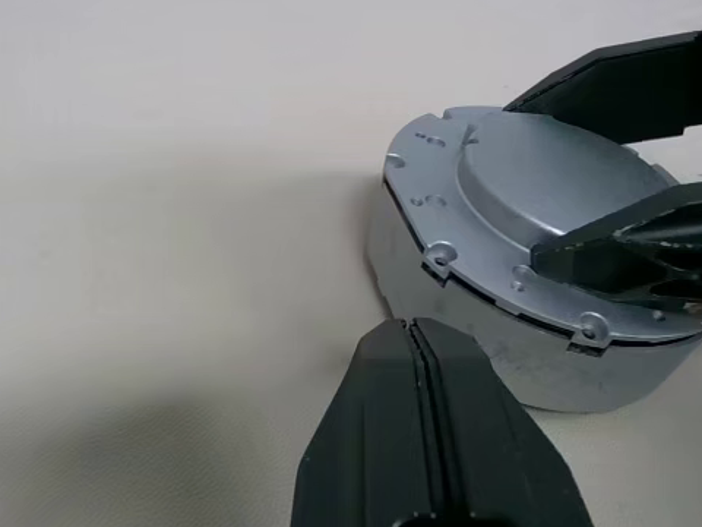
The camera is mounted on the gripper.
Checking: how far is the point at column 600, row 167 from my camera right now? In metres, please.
0.147 metres from the camera.

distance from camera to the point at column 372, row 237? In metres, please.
Close to 0.157 metres.

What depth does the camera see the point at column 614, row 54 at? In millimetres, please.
About 152 millimetres.

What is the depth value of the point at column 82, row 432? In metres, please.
It's about 0.118 metres away.

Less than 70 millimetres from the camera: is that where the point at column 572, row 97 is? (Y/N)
N.

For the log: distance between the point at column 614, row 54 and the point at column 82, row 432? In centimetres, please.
About 15.9 centimetres.

